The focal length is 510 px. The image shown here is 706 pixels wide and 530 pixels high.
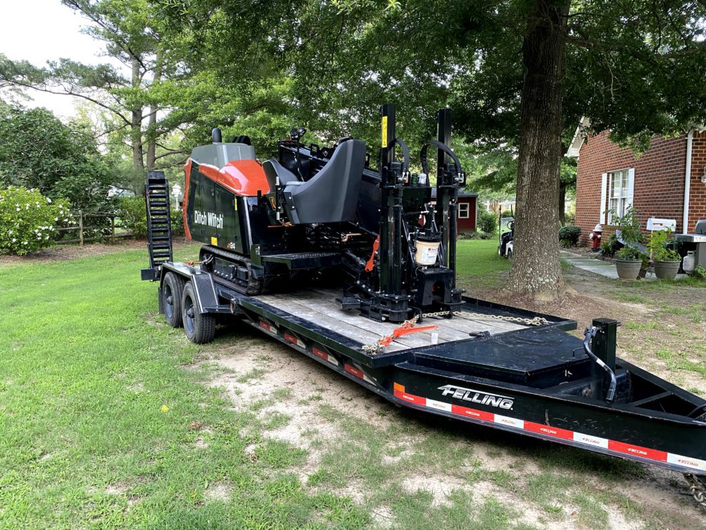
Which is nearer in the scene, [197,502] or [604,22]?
[197,502]

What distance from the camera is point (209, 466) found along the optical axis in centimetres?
320

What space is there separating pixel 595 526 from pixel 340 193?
3.32 m

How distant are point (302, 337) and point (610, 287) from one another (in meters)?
7.03

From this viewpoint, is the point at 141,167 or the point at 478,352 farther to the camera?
the point at 141,167

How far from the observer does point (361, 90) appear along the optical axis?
31.0 feet

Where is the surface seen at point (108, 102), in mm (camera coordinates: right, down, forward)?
(-11123, -7402, 23194)

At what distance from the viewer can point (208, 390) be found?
14.9 ft

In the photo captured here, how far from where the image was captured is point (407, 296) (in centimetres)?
427

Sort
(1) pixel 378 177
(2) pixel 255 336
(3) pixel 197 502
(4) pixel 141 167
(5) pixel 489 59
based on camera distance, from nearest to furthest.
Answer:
(3) pixel 197 502
(1) pixel 378 177
(2) pixel 255 336
(5) pixel 489 59
(4) pixel 141 167

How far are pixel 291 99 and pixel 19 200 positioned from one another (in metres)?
8.66

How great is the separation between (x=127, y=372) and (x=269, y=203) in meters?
2.19

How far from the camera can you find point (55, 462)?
10.8 feet

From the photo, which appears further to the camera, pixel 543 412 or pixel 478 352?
pixel 478 352

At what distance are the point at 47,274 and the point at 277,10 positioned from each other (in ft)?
30.2

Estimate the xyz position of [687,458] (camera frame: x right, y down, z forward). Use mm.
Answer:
(1667, 962, 2538)

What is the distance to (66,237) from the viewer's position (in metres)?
17.0

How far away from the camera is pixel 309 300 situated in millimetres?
5373

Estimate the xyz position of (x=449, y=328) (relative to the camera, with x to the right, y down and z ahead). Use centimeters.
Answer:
(79, 52, 417)

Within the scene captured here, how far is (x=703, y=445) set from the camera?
8.22 ft

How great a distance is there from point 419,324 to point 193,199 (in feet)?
13.0

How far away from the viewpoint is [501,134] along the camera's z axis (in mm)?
10269

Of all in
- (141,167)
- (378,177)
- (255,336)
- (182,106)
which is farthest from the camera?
(141,167)
